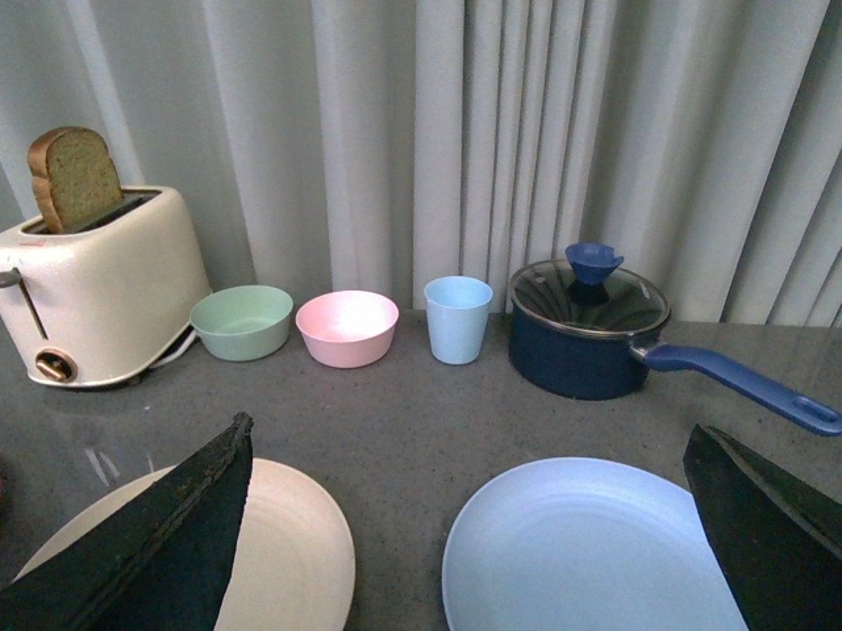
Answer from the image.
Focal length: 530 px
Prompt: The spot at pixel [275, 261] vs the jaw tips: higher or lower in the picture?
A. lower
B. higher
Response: B

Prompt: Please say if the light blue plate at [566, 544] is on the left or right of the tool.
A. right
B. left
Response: A

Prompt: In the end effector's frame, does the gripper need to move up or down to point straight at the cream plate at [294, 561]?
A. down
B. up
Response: A

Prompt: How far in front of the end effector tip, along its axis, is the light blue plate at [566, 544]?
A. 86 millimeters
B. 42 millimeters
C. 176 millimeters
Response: C

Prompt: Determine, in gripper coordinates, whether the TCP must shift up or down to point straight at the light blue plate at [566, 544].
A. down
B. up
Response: A

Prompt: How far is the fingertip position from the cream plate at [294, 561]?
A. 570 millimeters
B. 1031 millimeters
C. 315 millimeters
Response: C

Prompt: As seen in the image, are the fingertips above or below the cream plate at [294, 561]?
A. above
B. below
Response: A

